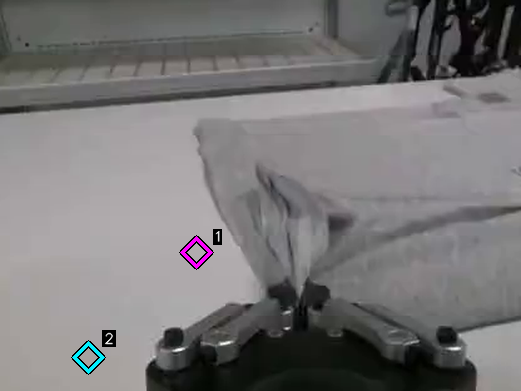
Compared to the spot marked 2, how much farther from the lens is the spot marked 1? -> 6.8 centimetres
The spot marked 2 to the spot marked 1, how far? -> 9.1 centimetres
